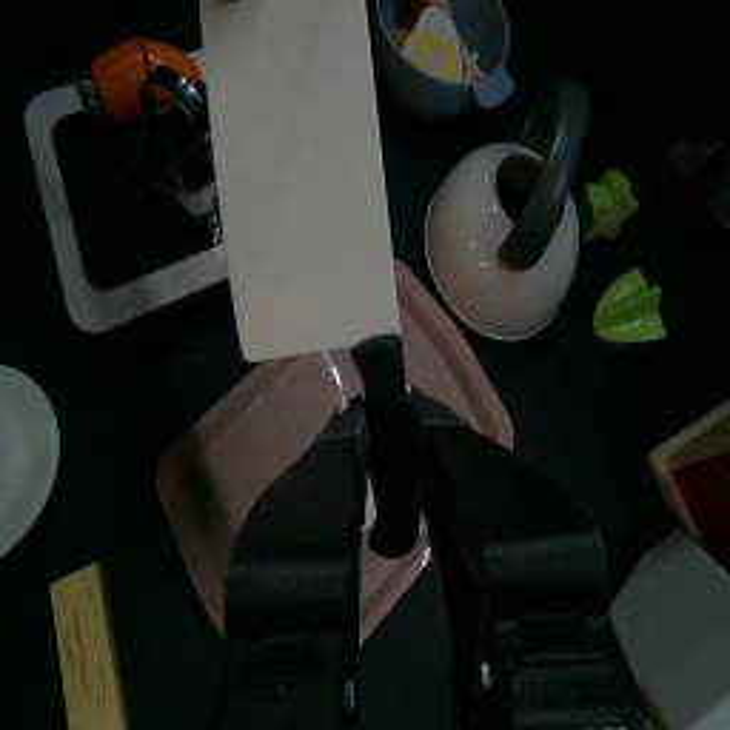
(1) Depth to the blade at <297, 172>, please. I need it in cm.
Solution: 12.0 centimetres.
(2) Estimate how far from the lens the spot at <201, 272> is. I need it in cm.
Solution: 32.3 centimetres.
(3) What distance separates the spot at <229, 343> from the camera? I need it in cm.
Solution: 34.5 centimetres.
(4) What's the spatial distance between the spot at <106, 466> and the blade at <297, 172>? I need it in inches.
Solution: 10.3 inches.
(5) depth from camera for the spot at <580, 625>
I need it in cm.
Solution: 7.2 centimetres.
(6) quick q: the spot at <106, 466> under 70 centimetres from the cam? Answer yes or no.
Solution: Yes.
